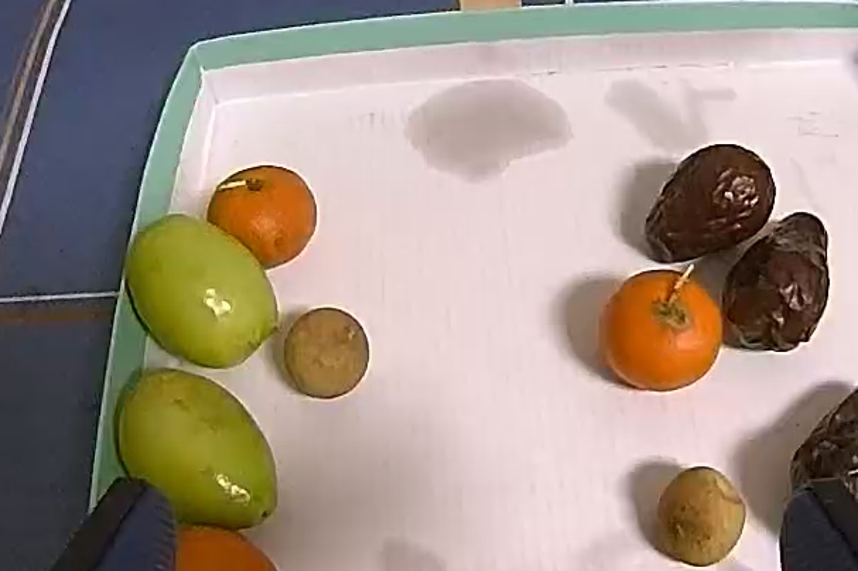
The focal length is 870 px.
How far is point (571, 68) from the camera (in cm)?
33.5
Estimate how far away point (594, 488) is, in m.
0.24
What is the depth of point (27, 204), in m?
0.31
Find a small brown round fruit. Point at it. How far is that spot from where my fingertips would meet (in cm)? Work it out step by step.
Where the fingertips would meet: at (479, 493), depth ≈ 12.9 cm
Small brown round fruit: at (322, 354), depth ≈ 24.4 cm
Forward = object depth - fingertip depth = 24.4 - 12.9 = 11.5 cm
Right of the fingertips ≈ -4.4 cm
Down from the fingertips ≈ -0.8 cm
Total distance = √(forward² + right² + down²) = √(11.5² + (-4.4)² + (-0.8)²) = 12.3 cm
